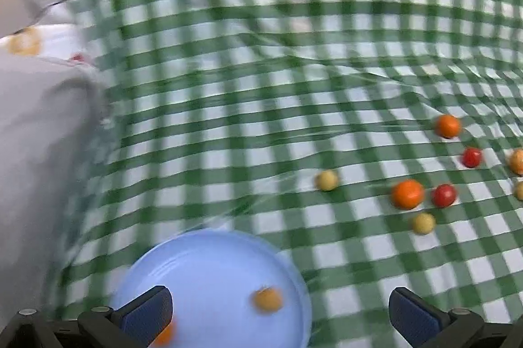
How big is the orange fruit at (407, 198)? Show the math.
True size ≈ 3.7 cm
Edges: (407, 179), (407, 209)
Size in pixels = 209 - 179 = 30 px
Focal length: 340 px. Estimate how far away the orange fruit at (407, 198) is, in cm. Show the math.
Distance from the camera = focal length · true size / size in pixels = 340 · 3.7 / 30 = 41.9 cm
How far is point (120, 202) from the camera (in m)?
0.40
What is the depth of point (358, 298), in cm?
33.0
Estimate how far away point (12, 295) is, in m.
0.24
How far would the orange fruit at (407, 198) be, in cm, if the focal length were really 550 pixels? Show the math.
Distance from the camera = focal length · true size / size in pixels = 550 · 3.7 / 30 = 67.8 cm
